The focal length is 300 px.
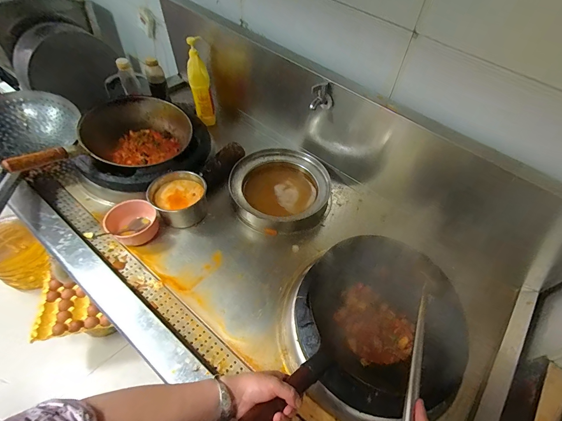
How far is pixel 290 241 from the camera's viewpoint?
2.839 feet

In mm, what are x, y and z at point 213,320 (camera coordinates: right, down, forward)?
(-159, 268, 720)

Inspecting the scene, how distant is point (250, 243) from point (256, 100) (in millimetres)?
676

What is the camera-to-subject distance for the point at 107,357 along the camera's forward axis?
1345 mm

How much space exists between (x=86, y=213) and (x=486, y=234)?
115.8 centimetres

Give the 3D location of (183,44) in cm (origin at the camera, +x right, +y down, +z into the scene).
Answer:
(-35.8, -62.1, 119.0)

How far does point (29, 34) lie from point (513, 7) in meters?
2.015

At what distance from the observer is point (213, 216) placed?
36.60 inches

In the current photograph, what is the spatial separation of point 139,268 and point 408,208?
79.9 cm

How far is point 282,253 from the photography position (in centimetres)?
84.2

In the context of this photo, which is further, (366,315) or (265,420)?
(366,315)

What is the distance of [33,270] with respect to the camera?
1392 millimetres

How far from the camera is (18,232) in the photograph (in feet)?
4.675

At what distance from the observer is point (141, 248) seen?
33.73 inches

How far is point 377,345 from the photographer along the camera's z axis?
0.635 m

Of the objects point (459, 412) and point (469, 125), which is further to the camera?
point (469, 125)

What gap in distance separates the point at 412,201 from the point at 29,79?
1.958m

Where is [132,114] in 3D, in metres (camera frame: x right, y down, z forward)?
(-0.485, -0.314, 1.047)

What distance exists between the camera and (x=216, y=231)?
2.942 ft

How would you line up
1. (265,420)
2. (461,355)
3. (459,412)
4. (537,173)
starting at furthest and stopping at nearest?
(537,173), (459,412), (461,355), (265,420)

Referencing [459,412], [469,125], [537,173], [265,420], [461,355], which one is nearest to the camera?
[265,420]

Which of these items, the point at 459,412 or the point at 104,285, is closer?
the point at 459,412

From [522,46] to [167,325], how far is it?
1.101 m
